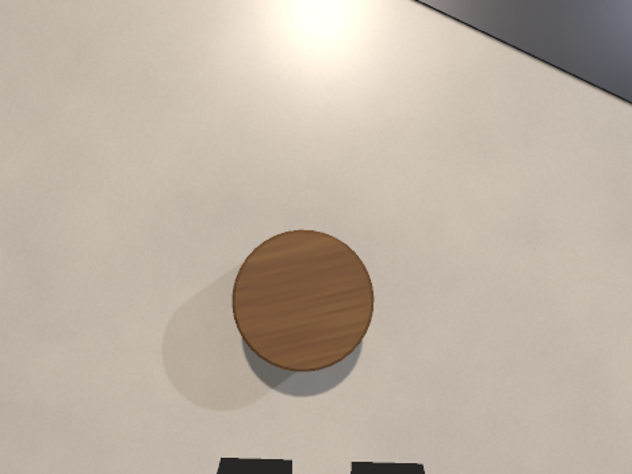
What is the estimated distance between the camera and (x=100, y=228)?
0.187 m

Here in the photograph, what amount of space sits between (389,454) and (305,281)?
0.067 meters

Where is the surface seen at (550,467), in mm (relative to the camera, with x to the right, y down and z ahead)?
(71, 70, 187)

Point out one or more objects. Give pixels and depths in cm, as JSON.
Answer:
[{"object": "cylinder", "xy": [302, 301], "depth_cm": 15.6}]

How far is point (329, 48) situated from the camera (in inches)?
7.41

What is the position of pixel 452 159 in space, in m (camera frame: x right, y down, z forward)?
(0.041, -0.024, 0.188)

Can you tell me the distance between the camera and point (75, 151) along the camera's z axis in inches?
7.38

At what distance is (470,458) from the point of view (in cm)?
18.7

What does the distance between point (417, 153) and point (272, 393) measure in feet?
0.277

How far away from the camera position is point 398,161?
7.40 inches

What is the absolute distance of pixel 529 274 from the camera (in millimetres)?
188

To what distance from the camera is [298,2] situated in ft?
0.618

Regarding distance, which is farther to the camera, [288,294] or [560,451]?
[560,451]

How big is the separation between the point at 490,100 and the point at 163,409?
13.6 centimetres

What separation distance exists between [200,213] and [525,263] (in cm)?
9.9

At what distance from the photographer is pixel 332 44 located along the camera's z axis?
0.188m
